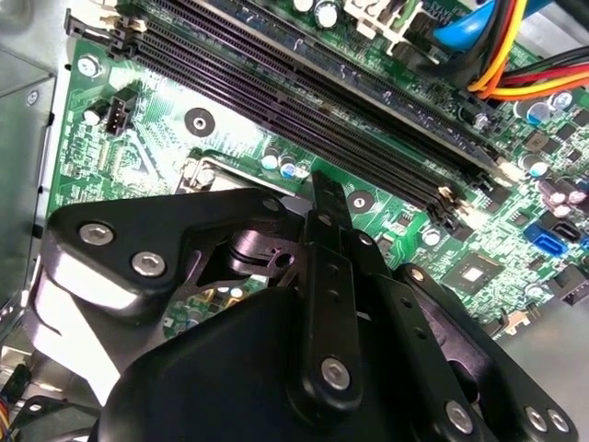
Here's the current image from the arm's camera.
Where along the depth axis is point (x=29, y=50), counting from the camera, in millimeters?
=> 139 mm
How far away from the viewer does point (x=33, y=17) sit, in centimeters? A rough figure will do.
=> 13 cm
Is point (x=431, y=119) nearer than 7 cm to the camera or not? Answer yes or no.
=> no
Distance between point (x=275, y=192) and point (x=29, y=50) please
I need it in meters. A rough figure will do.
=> 0.11 m
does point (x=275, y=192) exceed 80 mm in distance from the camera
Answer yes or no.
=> yes
